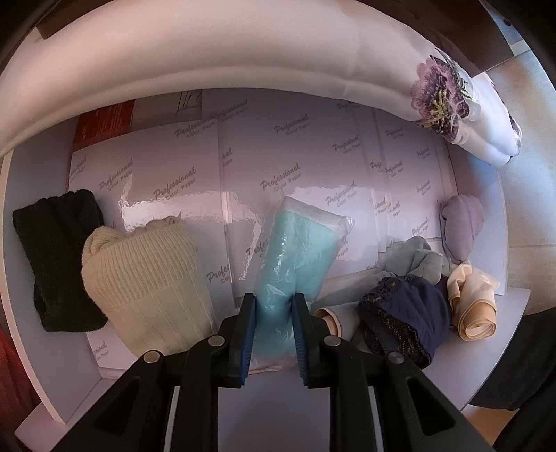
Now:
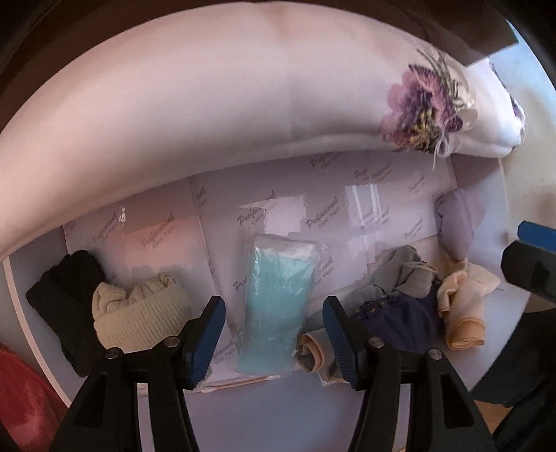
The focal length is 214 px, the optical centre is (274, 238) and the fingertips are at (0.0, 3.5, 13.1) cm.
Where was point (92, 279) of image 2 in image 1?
[91, 222]
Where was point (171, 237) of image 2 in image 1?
[188, 192]
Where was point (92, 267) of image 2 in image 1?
[94, 209]
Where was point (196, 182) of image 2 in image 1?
[223, 142]
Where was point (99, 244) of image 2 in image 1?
[106, 191]
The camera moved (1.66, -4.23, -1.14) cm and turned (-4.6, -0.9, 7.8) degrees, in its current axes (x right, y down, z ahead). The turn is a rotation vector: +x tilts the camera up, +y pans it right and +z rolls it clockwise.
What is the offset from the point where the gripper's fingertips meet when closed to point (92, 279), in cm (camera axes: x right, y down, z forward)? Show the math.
In image 1: (91, 222)
Lens distortion: too large to triangulate
Depth by eye ≈ 15.8 cm
Right of the camera ≈ -18.7 cm
Down from the camera ≈ 4.2 cm
From the fingertips = (right, down, depth) − fingertips = (-18.7, 4.2, 15.8) − (0.0, 3.5, 13.1) = (-18.7, 0.7, 2.7) cm
Between the fingers? no
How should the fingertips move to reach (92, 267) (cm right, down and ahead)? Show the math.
In image 1: (94, 209)
Lens distortion: too large to triangulate
Depth by eye ≈ 15.9 cm
Right of the camera ≈ -18.7 cm
Down from the camera ≈ 3.0 cm
From the fingertips = (right, down, depth) − fingertips = (-18.7, 3.0, 15.9) − (0.0, 3.5, 13.1) = (-18.7, -0.5, 2.8) cm
Between the fingers? no
